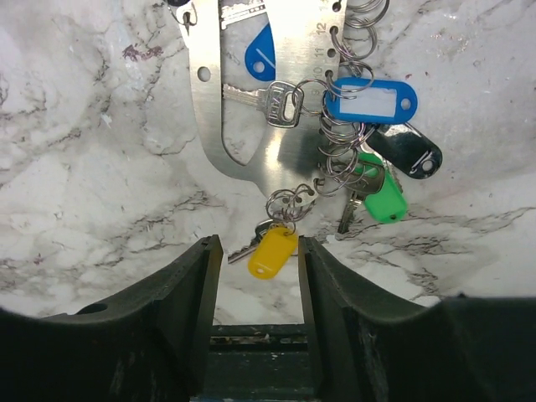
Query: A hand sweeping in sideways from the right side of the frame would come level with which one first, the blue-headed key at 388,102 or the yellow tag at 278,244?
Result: the blue-headed key
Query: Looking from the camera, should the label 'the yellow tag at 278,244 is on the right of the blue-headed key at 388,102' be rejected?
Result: yes
